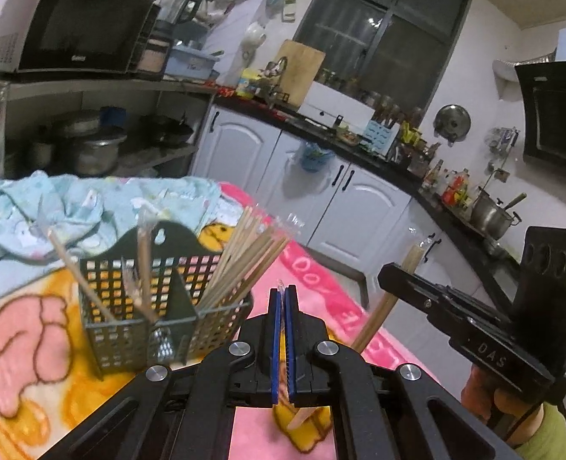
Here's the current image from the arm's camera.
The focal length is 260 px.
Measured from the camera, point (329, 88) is 1.7 m away.
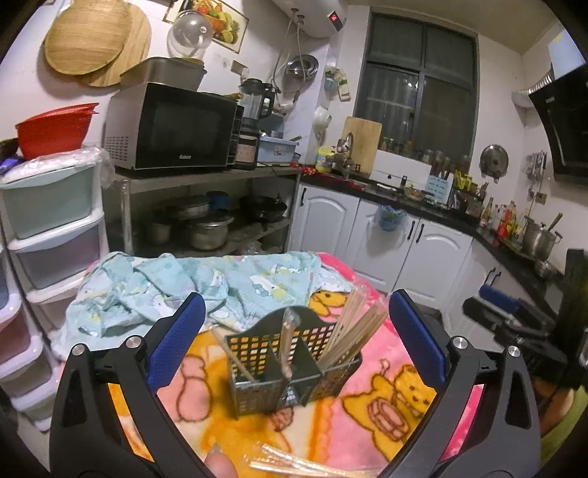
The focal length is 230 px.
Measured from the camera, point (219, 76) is 1.0 m away.
